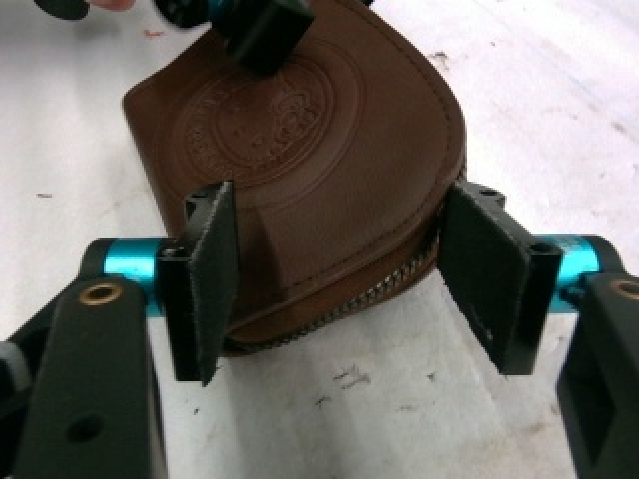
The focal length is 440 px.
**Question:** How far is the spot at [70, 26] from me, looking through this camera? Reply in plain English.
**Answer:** Depth: 8.5 inches.

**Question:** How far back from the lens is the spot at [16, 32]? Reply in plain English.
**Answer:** 8.4 inches, roughly.

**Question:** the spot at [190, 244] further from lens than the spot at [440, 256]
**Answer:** No.

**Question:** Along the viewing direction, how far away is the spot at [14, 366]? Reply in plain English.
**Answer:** Looks like 2.4 inches.

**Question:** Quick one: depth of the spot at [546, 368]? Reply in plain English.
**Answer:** 4.5 inches.

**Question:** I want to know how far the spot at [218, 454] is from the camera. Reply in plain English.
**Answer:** 4.2 inches from the camera.

